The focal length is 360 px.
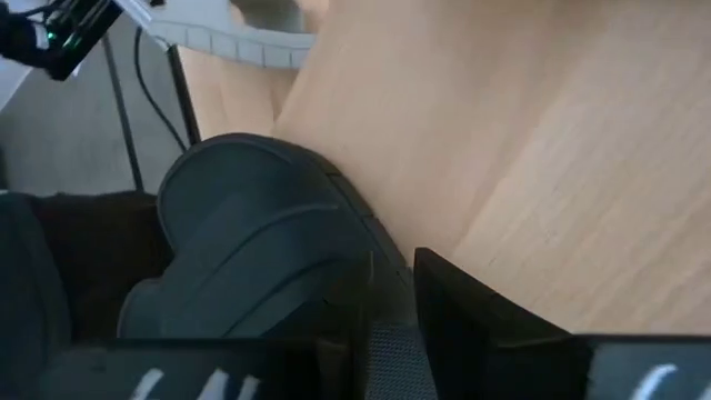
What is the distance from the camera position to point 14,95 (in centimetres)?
256.3

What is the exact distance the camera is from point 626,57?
110 mm

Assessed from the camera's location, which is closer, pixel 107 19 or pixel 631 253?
pixel 631 253

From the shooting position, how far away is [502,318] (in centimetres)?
6.4

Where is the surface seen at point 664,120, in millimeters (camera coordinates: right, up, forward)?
(90, 24, 106)

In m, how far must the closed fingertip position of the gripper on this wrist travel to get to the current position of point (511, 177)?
0.058

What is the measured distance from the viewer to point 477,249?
144 mm

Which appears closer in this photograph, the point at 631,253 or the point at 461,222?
the point at 631,253

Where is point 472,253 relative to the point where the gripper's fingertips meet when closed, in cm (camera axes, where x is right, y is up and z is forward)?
(3.4, -0.2, 3.5)

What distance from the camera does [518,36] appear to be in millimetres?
126

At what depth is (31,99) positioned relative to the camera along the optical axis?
8.039 ft

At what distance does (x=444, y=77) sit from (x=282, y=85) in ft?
0.834

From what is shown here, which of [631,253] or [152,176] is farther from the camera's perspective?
[152,176]

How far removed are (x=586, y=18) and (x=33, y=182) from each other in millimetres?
3321

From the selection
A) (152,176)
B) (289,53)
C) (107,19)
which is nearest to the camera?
(289,53)

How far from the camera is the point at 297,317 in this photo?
0.212 ft

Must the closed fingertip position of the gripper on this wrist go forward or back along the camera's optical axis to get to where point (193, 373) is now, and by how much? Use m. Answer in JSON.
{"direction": "back", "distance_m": 0.074}

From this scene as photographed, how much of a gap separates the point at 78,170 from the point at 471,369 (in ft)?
9.013

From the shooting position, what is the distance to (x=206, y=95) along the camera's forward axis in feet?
1.369

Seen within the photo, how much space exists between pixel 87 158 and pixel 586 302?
2.643 metres

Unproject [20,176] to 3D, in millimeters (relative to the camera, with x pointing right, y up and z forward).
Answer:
(-2455, 184, 2575)

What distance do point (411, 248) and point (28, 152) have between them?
10.975ft

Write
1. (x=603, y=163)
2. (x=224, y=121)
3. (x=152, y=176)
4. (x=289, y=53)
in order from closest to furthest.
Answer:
(x=603, y=163), (x=289, y=53), (x=224, y=121), (x=152, y=176)

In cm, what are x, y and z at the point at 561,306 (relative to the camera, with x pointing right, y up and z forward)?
(7.2, -3.7, 12.8)

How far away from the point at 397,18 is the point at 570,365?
148mm

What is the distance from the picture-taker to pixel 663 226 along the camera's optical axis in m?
0.111

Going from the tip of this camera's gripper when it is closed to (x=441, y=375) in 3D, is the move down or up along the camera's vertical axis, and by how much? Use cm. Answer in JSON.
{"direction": "down", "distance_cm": 2.0}
